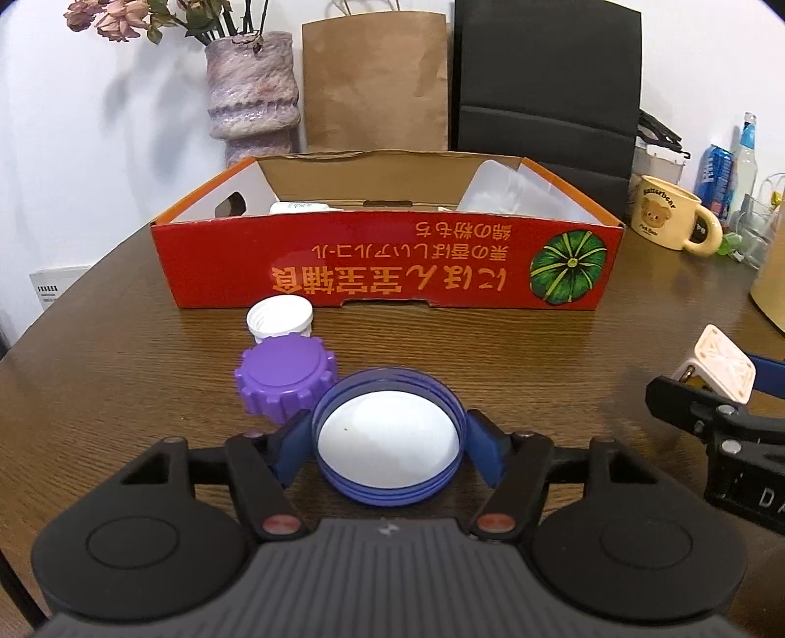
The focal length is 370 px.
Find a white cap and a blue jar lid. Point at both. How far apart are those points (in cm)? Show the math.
White cap: at (280, 319), depth ≈ 21.3 cm
Blue jar lid: at (386, 442), depth ≈ 14.1 cm
Difference in the image plane ≈ 8.2 cm
Depth difference = 21.3 - 14.1 = 7.2 cm
Straight-line distance = √(difference in the image plane² + depth difference²) = √(8.2² + 7.2²) = 10.9 cm
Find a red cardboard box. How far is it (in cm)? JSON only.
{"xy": [388, 268], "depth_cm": 23.0}
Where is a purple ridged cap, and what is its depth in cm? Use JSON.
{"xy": [285, 376], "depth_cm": 17.3}
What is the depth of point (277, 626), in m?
0.035
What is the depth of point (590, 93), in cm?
35.2
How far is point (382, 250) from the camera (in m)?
0.222
